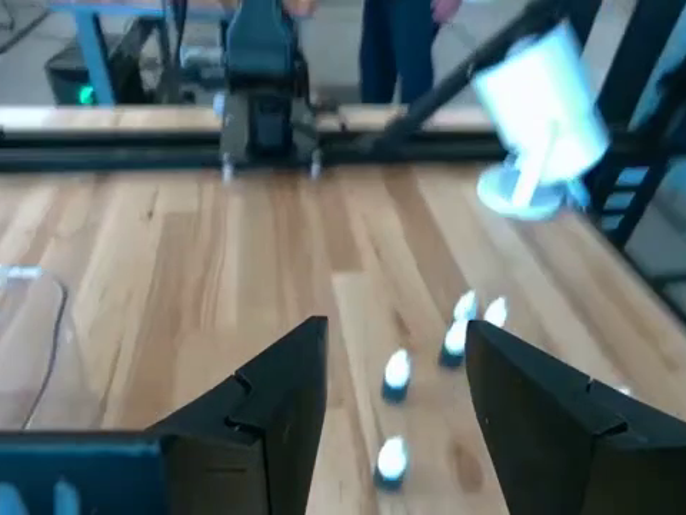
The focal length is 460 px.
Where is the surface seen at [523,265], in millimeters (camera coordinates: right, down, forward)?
(191, 8, 480)

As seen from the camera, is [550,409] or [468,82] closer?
[550,409]

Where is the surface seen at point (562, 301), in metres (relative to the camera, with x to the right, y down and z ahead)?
(0.215, 0.043, 0.442)

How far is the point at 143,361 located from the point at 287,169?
0.32 metres

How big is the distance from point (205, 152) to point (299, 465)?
0.56 m

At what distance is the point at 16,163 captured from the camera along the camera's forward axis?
55.0 centimetres

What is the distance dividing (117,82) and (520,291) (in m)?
1.59

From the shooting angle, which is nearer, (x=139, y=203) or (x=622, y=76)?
(x=139, y=203)

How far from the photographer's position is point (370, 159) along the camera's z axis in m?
0.62

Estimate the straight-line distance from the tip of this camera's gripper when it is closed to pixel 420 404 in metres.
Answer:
0.26

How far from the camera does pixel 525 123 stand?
48.8 centimetres

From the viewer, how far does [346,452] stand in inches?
12.37

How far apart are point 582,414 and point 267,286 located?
1.267 ft

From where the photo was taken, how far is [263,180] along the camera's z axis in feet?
1.90

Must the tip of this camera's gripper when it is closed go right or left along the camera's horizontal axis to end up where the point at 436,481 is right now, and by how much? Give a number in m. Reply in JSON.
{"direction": "right", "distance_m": 0.047}

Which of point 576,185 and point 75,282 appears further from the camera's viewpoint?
point 576,185

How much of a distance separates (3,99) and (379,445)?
321.3 cm

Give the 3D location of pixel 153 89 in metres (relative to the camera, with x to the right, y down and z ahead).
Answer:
(-0.916, -0.815, 2.285)

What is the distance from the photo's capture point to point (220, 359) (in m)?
0.37

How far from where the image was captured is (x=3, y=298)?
0.41 metres

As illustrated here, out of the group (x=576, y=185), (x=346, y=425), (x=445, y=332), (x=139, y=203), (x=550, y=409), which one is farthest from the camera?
(x=576, y=185)

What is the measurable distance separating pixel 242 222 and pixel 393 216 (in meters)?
0.17

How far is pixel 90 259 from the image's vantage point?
451mm

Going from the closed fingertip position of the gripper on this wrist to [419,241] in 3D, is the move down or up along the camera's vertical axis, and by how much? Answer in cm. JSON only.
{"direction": "up", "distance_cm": 3.8}

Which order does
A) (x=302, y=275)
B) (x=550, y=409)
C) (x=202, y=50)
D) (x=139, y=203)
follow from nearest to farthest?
(x=550, y=409) < (x=302, y=275) < (x=139, y=203) < (x=202, y=50)

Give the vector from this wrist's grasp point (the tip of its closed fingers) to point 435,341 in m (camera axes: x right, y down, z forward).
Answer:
(0.064, 0.052, 0.286)

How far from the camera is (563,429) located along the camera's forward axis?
2.58 inches
